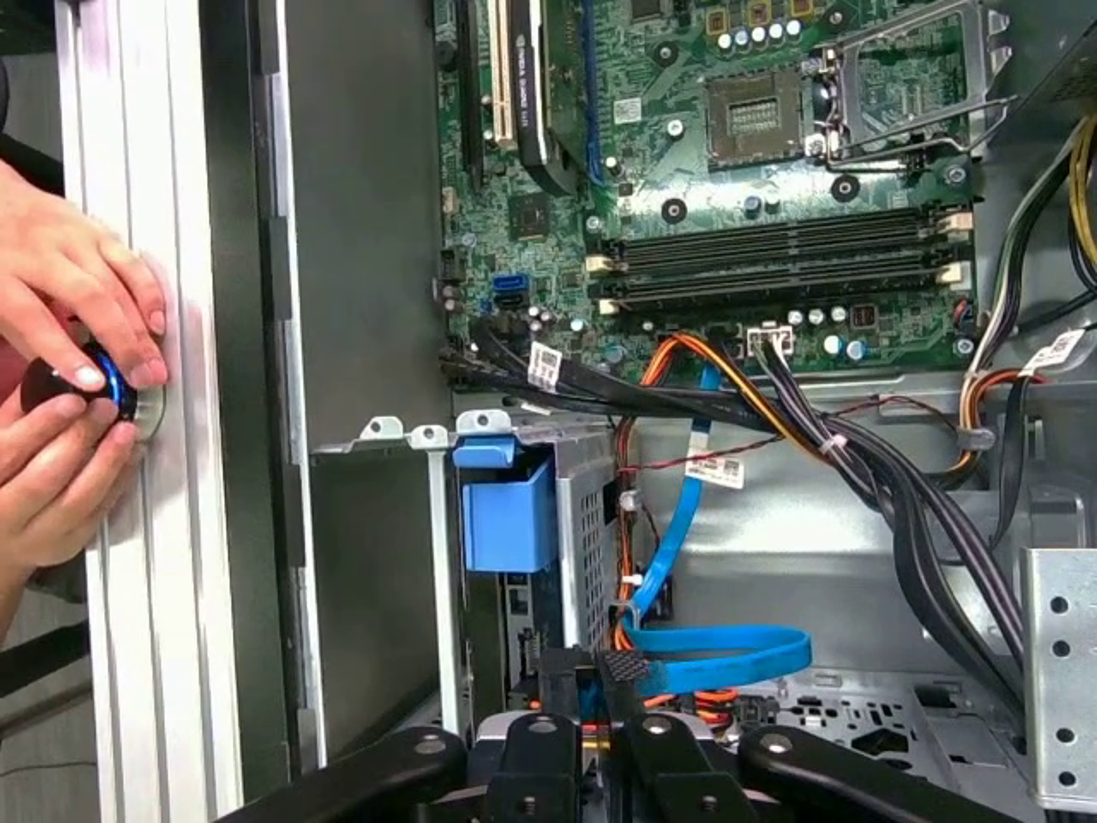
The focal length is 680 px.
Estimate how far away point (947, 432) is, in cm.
29.8
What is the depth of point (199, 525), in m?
0.44
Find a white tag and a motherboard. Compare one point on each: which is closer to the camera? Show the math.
White tag: pixel (545, 360), depth ~ 26.7 cm
Motherboard: pixel (707, 167), depth ~ 31.7 cm
Compare the depths: 26.7 < 31.7
Answer: white tag
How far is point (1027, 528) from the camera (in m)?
0.23
